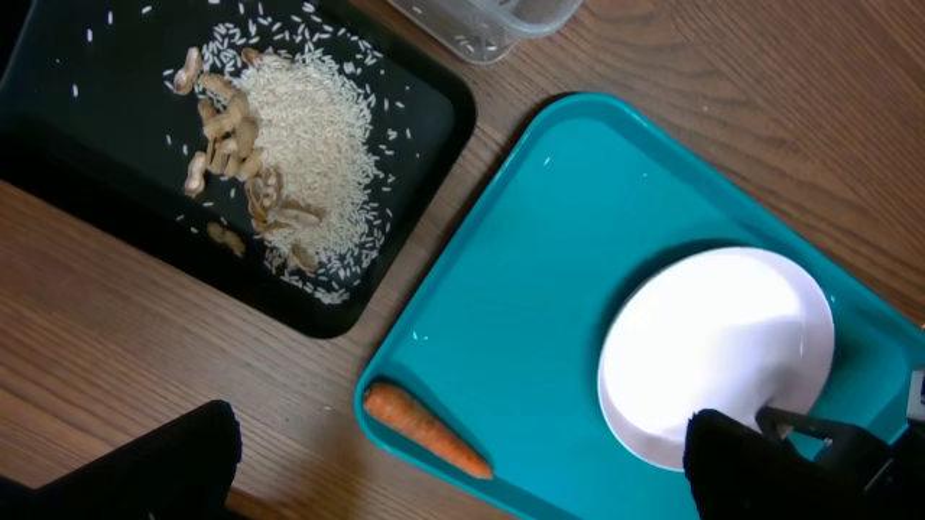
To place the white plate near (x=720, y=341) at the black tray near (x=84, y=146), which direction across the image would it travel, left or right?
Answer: left
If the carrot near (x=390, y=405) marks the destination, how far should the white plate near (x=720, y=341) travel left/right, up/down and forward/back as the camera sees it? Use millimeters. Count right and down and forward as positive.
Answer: -254, 41, -28
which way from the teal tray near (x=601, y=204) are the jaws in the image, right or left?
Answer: left
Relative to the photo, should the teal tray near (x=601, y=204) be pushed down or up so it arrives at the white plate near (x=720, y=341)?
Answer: down
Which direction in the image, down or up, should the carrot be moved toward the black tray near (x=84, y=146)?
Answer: up
